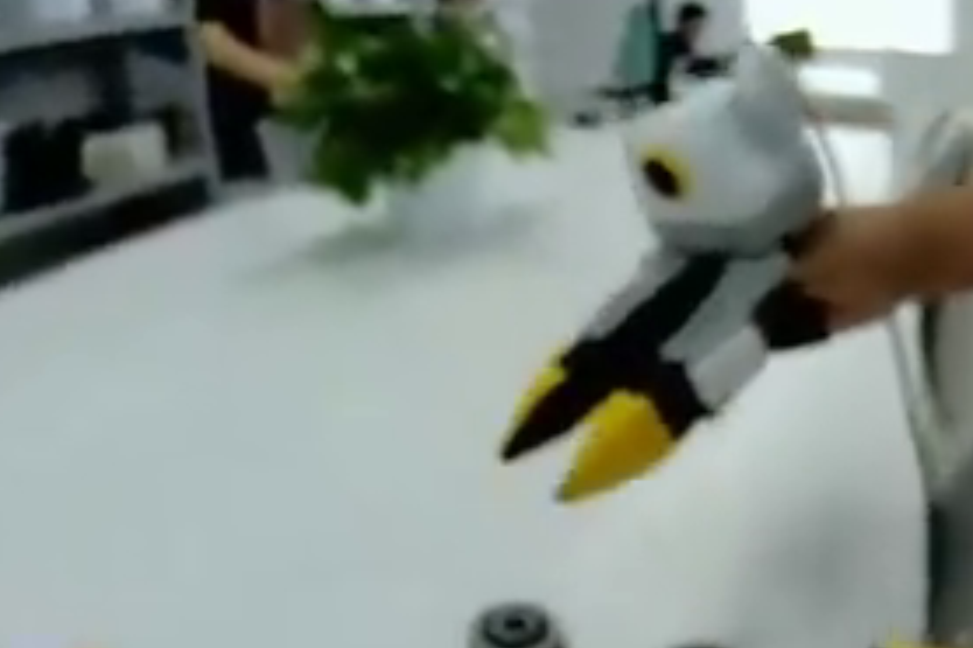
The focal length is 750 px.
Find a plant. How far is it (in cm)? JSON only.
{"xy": [400, 89], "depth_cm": 85.9}
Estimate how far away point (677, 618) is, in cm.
33.0
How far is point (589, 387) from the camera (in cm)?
32.5
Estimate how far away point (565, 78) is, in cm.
518.0
